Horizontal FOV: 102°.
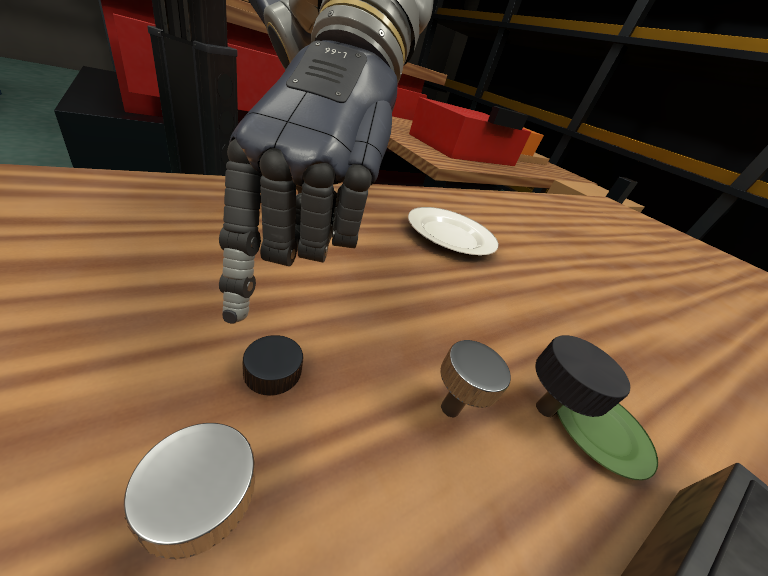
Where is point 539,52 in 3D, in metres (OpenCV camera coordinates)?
(2.230, -3.378, 4.430)

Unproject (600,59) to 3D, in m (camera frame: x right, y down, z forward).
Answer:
(2.681, -2.830, 3.826)

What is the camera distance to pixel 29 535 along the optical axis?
0.163 m

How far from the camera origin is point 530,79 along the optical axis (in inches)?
180.58

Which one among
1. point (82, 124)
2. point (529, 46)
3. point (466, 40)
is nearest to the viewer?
point (82, 124)

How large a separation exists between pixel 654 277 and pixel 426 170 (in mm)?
1136

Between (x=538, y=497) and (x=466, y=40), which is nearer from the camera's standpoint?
(x=538, y=497)

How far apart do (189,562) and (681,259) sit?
47.91 inches

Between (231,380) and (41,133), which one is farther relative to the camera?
(41,133)

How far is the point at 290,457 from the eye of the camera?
0.223 meters

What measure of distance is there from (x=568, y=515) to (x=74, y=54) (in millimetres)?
6327

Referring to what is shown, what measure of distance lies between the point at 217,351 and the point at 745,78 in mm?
4531

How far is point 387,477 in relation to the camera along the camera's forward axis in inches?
9.01

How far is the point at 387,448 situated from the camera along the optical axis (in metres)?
0.246

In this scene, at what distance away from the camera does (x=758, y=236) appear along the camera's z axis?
2.973 metres

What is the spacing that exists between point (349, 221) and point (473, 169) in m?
1.720

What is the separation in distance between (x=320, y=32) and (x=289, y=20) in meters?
0.307

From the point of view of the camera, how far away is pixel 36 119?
2.577 m

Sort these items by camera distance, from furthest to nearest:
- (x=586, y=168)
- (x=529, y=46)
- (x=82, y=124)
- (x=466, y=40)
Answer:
(x=466, y=40) → (x=529, y=46) → (x=586, y=168) → (x=82, y=124)

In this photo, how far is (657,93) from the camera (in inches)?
135.46

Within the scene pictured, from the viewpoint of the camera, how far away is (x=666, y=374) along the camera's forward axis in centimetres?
42.1

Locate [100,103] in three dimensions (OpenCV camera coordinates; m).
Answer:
(-1.791, -1.165, 1.951)

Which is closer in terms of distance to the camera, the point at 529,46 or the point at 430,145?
the point at 430,145
